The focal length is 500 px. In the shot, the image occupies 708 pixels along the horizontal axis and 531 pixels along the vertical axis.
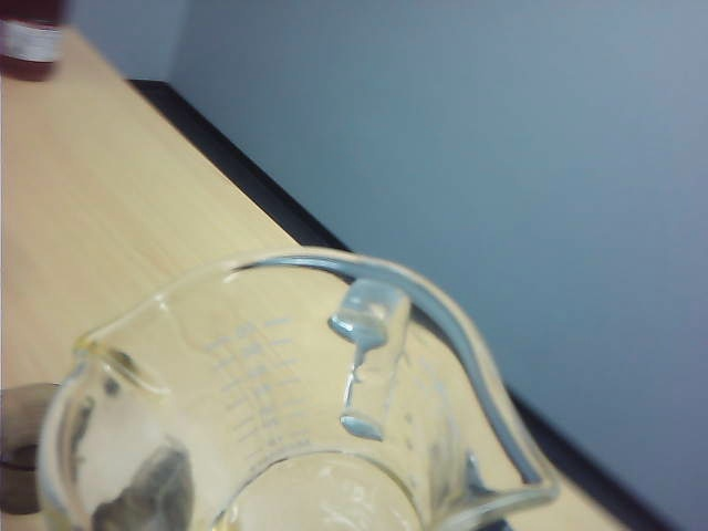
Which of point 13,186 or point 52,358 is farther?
point 13,186

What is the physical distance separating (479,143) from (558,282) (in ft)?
1.587

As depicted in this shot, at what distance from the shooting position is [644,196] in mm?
1332

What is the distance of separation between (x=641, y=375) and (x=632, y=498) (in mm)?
420

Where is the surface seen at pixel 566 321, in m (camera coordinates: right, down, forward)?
(0.634, 0.176, 1.549)

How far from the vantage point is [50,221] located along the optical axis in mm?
507

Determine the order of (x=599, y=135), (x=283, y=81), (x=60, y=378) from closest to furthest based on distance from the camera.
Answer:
(x=60, y=378) < (x=599, y=135) < (x=283, y=81)

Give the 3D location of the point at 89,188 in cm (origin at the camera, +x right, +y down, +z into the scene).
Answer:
(-30.6, -8.5, 57.1)

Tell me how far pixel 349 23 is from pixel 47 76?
3.721 feet

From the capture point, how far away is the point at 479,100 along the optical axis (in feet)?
4.812

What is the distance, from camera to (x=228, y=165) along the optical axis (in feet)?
6.820

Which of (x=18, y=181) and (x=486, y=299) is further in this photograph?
(x=486, y=299)

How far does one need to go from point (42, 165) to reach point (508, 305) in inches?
54.26

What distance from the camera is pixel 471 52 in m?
1.429

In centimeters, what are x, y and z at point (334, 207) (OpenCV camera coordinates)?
(-9.7, -21.4, 189.8)

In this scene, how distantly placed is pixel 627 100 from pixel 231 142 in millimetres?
1478

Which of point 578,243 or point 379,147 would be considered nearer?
point 578,243

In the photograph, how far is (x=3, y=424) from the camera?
292 mm

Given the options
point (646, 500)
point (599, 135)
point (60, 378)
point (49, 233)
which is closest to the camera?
point (60, 378)

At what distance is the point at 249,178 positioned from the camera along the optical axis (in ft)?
6.805

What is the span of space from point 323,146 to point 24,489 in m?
1.647

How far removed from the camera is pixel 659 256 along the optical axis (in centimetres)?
136.2

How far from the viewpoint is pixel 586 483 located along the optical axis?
62.71 inches
